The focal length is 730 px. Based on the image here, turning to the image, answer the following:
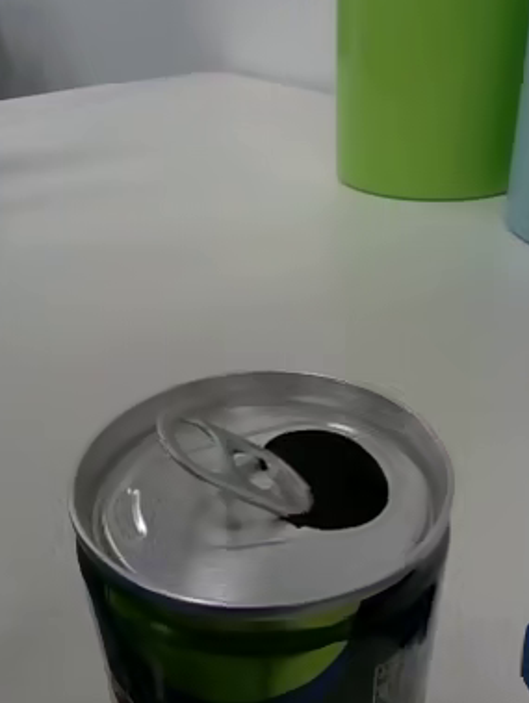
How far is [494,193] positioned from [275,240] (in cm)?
17.7

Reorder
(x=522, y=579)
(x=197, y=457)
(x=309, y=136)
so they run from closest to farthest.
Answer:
(x=197, y=457) → (x=522, y=579) → (x=309, y=136)

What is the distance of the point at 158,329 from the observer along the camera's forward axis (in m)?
0.371

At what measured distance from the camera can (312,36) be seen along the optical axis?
940 mm

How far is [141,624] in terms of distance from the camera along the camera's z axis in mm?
86

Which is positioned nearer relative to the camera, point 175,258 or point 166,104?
point 175,258

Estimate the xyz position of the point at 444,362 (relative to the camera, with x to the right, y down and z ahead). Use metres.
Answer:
(0.081, 0.006, 0.333)

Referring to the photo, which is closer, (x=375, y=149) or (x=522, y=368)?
(x=522, y=368)

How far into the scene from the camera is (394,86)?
1.703 feet

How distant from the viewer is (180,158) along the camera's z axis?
678 millimetres

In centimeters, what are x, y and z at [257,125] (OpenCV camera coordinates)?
(-0.8, -23.3, 79.5)

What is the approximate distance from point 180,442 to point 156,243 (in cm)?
38.7

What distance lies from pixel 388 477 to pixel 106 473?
0.040 m

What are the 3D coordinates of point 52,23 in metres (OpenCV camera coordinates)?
(-0.445, -0.685, 1.610)

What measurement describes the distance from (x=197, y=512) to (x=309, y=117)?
76.9 cm

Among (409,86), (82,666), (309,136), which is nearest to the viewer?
(82,666)

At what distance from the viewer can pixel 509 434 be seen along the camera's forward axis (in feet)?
0.919

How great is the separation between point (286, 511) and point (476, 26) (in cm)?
47.0

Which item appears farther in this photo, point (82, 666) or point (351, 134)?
point (351, 134)

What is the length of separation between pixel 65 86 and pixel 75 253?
131.8 centimetres

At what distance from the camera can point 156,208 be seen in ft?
1.805

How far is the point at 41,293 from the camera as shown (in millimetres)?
415

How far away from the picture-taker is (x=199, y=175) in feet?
2.050
